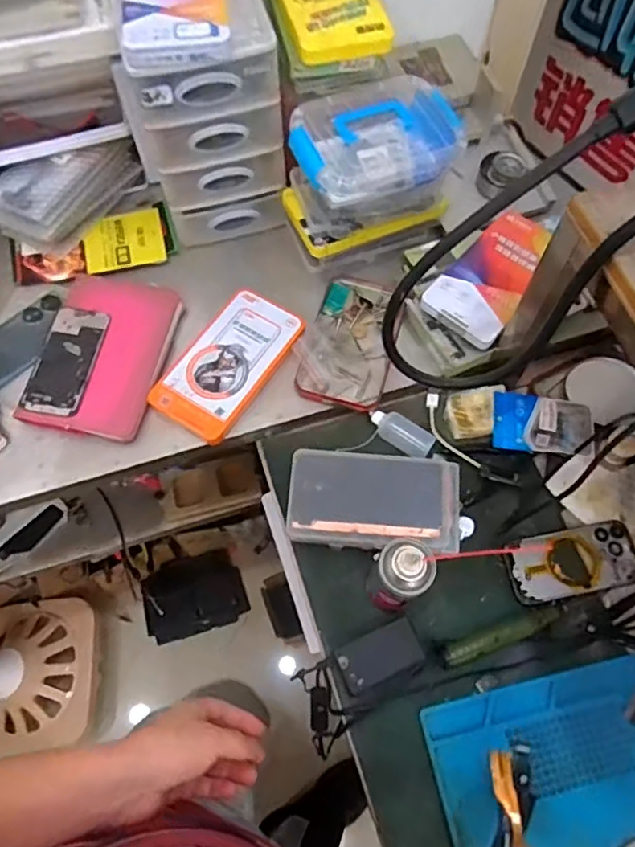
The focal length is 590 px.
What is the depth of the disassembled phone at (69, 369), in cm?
71.0
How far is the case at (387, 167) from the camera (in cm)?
69.4
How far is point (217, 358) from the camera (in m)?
0.709
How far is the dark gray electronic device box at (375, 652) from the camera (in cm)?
60.7
